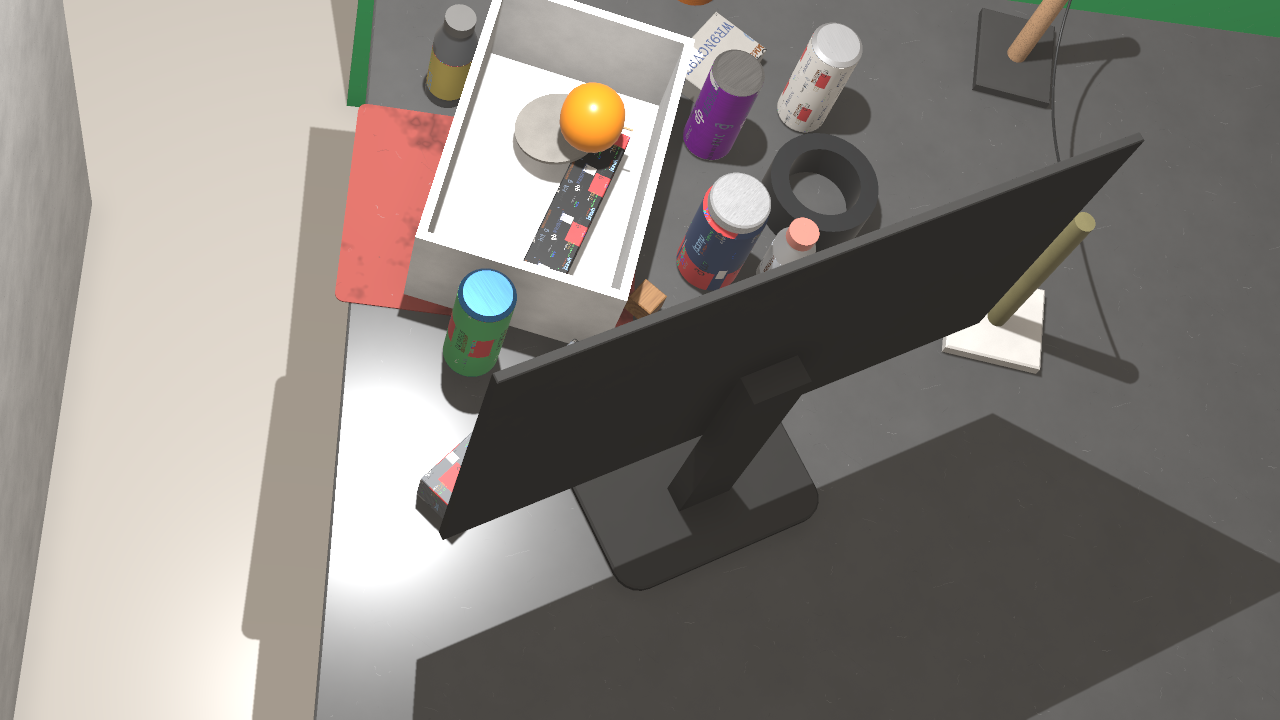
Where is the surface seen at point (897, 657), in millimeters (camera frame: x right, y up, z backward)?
(241, -279, -1679)

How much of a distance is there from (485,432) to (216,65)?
153.4 centimetres

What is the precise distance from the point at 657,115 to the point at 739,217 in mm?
219

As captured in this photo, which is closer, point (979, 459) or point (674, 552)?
point (674, 552)

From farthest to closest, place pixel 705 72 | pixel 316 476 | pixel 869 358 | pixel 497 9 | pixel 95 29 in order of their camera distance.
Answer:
pixel 95 29 → pixel 316 476 → pixel 705 72 → pixel 497 9 → pixel 869 358

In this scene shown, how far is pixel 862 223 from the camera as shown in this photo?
1810 mm

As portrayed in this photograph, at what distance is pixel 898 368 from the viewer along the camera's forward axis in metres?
1.802

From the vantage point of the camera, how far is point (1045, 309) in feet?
6.124

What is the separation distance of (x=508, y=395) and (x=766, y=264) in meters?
0.615

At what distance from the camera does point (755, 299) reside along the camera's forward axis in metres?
1.275

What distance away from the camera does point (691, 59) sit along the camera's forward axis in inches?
73.45

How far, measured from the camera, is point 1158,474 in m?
1.816

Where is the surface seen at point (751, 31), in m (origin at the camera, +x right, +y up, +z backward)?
(0.120, 0.354, -1.930)

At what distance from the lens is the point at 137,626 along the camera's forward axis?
228.3 cm

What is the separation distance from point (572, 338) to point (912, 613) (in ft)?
1.367

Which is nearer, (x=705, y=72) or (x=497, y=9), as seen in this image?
(x=497, y=9)

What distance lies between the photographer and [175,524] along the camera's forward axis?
2.345 m
